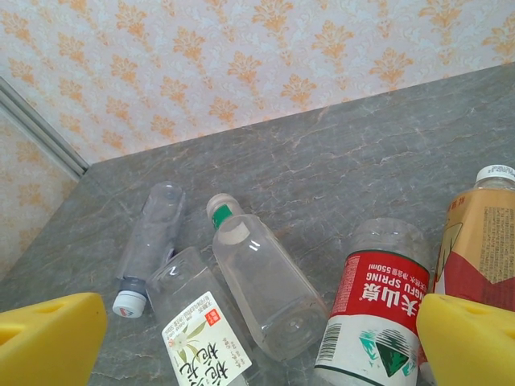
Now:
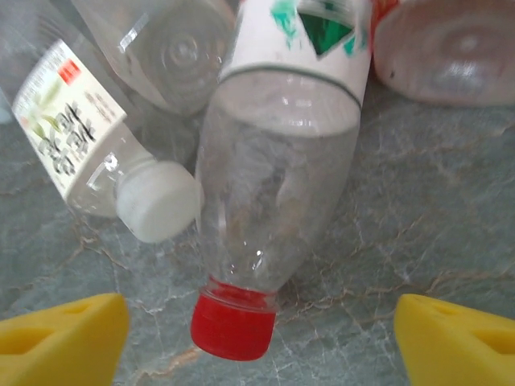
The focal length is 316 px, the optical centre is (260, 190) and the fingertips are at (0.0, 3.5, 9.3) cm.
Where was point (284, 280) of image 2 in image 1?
out of view
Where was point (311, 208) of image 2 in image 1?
out of view
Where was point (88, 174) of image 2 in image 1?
out of view
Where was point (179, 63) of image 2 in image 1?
[288, 331]
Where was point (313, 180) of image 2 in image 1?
out of view
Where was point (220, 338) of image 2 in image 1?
out of view
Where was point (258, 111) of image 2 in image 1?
out of view
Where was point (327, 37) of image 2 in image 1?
[393, 362]
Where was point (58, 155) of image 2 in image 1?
[196, 381]
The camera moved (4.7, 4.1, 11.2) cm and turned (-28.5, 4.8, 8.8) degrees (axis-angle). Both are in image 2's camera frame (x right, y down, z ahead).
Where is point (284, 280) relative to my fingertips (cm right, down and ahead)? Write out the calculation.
Same point in image 1: out of view, so can't triangulate
Depth ≈ 12.2 cm
Right of the camera = (x − centre x) × depth / focal length = (284 − 260) × 12.2 / 316 = 0.9 cm
Down from the camera = (y − centre y) × depth / focal length = (280 − 190) × 12.2 / 316 = 3.5 cm
From the fingertips = (right, down, depth) − fingertips = (0.9, 3.5, 12.2) − (0.0, 3.5, 9.3) = (0.9, 0.0, 2.9) cm
Is that point where the fingertips would close? no
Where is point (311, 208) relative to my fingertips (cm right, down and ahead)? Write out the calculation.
Same point in image 1: out of view, so can't triangulate
Depth ≈ 11.2 cm
Right of the camera = (x − centre x) × depth / focal length = (311 − 260) × 11.2 / 316 = 1.8 cm
Down from the camera = (y − centre y) × depth / focal length = (208 − 190) × 11.2 / 316 = 0.6 cm
From the fingertips = (right, down, depth) − fingertips = (1.8, 0.6, 11.2) − (0.0, 3.5, 9.3) = (1.8, -2.9, 1.9) cm
Is that point where the fingertips would close? no
